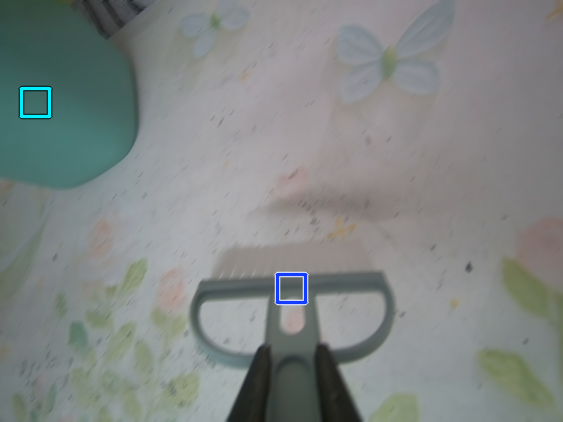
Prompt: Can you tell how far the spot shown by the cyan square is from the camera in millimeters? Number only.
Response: 251

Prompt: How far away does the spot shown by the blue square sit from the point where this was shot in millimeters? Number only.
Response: 122

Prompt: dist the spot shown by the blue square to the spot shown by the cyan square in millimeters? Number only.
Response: 310

